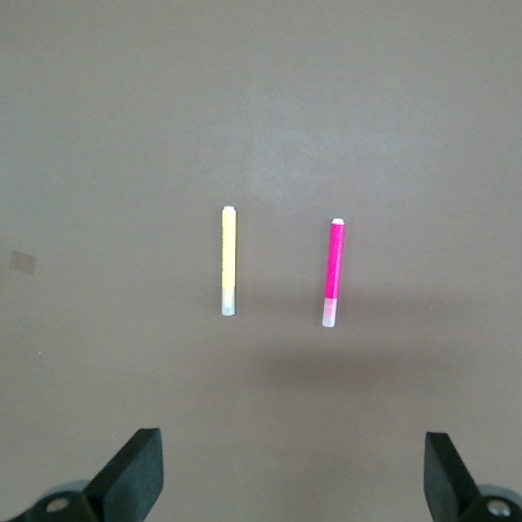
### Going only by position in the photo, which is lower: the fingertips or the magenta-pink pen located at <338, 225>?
the fingertips

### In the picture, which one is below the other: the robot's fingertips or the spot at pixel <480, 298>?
the robot's fingertips

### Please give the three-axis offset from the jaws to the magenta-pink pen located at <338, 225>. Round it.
1 inch to the right, 3 inches up and 15 inches forward

